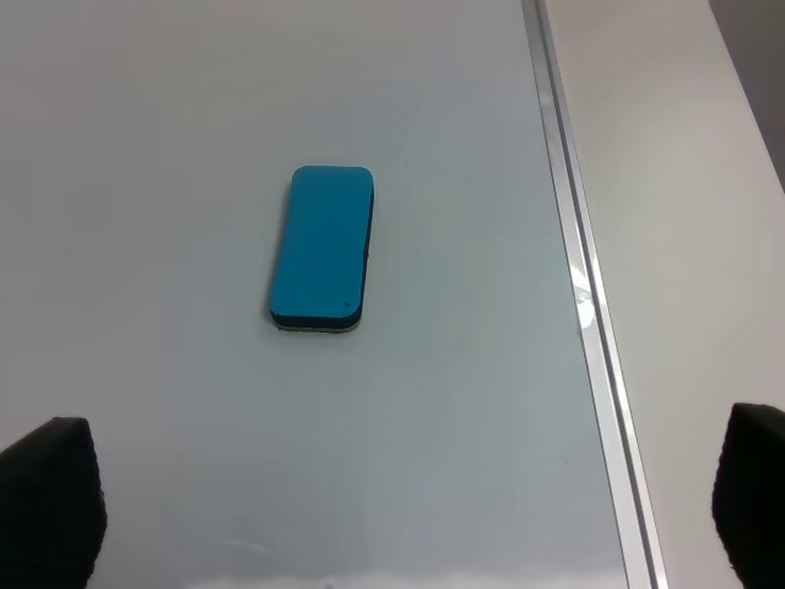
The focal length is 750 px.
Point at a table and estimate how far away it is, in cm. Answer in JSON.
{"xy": [688, 244], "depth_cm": 46.0}
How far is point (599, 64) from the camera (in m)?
0.54
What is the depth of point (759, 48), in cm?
57.8
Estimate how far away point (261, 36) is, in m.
0.55
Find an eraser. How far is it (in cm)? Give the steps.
Pixel: (320, 248)
Endpoints: (279, 243), (368, 253)
Apparent span = sqrt((368 - 279)^2 + (253 - 243)^2) = 90 px
True span: about 5.2 cm
Distance = focal length * true span / apparent span = 750 * 5.2 / 90 = 43.3 cm
